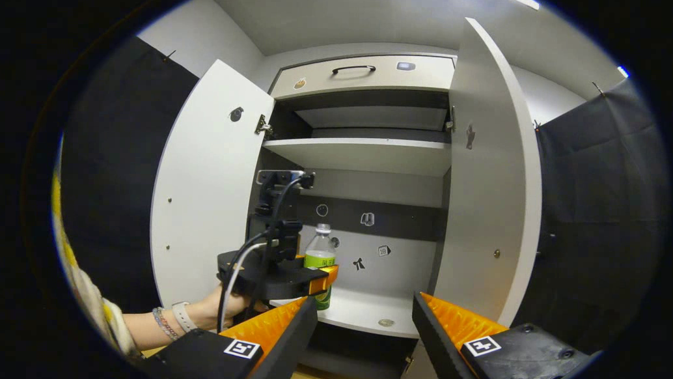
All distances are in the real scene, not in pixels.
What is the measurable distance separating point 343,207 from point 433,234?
287mm

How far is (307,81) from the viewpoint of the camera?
0.501m

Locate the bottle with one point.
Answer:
(319, 252)

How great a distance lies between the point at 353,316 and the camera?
0.394 metres

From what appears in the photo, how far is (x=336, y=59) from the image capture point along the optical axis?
0.497m

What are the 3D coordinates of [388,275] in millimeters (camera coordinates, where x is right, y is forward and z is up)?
(152, 555, -292)

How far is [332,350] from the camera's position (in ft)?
1.570

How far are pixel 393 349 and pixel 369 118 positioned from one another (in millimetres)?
871

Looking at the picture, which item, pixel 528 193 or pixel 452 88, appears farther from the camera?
pixel 452 88

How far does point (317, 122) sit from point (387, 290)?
2.208 ft

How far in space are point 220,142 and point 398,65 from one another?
46.4 centimetres

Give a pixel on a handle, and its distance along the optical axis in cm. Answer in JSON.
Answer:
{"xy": [356, 68], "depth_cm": 45.9}

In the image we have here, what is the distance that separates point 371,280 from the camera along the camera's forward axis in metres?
0.569

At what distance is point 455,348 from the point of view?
0.181ft

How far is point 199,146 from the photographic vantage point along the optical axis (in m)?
0.341

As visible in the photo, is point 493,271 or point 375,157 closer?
point 493,271

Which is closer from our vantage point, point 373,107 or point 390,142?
point 390,142

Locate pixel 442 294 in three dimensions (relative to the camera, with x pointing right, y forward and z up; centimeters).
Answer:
(16.2, 25.3, -18.5)

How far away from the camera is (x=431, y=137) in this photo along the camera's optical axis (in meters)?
0.607

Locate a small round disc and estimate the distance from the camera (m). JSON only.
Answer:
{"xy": [386, 322], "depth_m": 0.373}
